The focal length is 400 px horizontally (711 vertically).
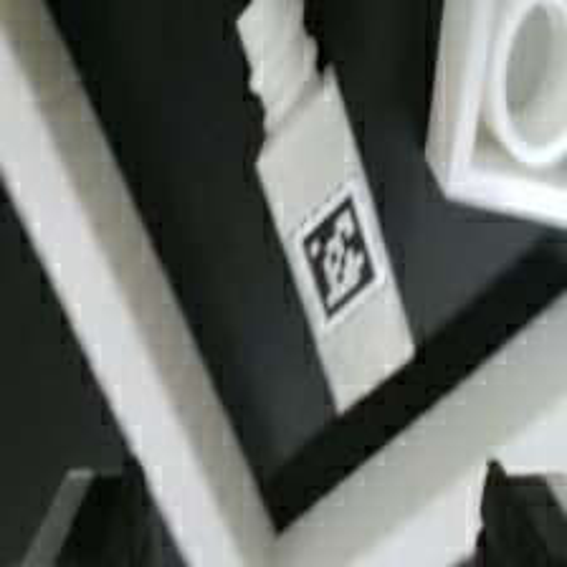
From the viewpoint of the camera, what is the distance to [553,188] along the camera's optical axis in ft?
0.425

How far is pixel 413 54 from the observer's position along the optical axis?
152mm

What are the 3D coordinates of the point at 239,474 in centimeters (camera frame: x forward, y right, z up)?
(18.5, -2.2, -5.1)

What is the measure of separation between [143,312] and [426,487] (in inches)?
4.68

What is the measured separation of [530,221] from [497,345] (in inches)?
1.28

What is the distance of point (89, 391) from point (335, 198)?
13.3 centimetres

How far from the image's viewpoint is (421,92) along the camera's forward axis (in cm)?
15.5

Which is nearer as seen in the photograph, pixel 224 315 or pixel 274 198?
pixel 274 198

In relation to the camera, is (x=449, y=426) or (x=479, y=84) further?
(x=449, y=426)

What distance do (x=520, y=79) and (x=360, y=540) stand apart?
118mm

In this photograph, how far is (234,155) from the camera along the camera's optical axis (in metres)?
0.164

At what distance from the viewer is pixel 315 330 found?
0.477ft

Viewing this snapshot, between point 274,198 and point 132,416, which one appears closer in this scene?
point 274,198

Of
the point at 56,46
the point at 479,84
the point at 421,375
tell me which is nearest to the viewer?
the point at 479,84

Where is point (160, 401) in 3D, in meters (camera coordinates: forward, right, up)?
(0.158, -0.050, -0.027)

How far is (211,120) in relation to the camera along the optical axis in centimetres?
16.2

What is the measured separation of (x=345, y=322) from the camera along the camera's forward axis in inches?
5.68

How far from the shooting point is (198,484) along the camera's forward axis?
0.165 meters

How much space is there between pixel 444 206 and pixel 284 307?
7.1cm

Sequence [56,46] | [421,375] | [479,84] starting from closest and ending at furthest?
[479,84] < [56,46] < [421,375]

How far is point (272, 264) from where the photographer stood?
0.567 feet

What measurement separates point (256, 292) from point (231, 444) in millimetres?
43

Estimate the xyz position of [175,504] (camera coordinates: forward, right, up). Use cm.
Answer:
(16.7, -4.6, -5.3)
